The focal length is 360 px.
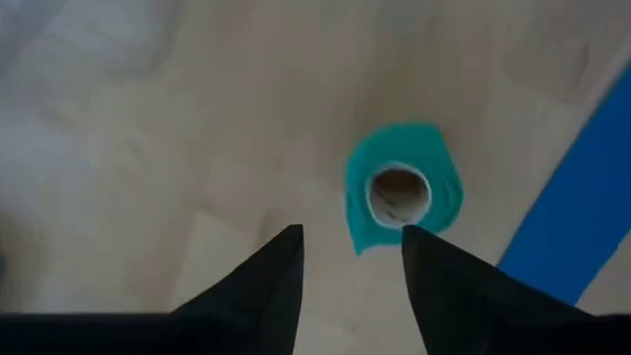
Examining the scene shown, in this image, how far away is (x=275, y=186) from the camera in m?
0.209

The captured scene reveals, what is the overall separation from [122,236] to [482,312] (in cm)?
23.9

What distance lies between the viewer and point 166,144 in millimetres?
214

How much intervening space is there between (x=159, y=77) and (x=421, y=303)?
7.25 inches

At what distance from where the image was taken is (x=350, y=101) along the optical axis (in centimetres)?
18.7

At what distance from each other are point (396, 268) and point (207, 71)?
15.6cm

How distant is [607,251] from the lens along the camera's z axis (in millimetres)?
186

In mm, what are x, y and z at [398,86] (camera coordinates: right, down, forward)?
(42, -46, 181)

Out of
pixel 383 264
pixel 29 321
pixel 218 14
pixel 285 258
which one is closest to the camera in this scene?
pixel 29 321

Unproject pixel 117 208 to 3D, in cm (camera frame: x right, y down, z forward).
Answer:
(-13.0, 2.0, 23.4)

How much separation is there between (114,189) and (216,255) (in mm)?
78

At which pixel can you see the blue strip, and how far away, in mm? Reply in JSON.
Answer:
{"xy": [583, 189], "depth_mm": 179}

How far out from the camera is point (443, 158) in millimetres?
152

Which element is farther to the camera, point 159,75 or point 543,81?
point 159,75

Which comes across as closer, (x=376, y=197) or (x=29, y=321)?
(x=29, y=321)

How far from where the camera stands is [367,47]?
178 millimetres

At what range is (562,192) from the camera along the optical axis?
0.596 ft

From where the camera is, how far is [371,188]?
0.148 meters
